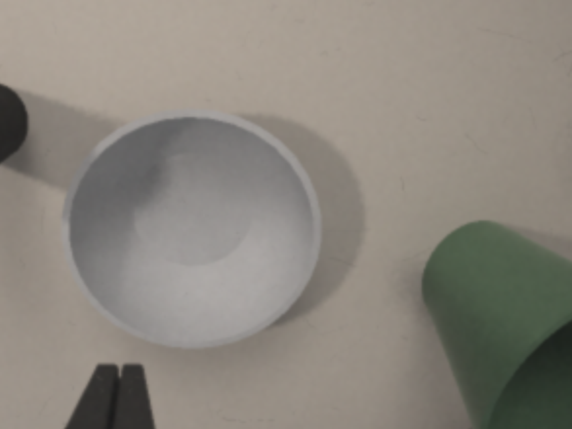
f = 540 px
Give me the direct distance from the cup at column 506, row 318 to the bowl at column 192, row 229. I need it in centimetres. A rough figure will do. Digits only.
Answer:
13
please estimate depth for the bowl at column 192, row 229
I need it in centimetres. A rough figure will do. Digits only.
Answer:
23
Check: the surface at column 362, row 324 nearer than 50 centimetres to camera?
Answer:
Yes
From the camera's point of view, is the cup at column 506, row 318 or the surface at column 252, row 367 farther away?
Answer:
surface at column 252, row 367
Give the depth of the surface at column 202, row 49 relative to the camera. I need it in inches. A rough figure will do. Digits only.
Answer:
8
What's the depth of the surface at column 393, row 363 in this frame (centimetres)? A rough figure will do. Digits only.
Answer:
27
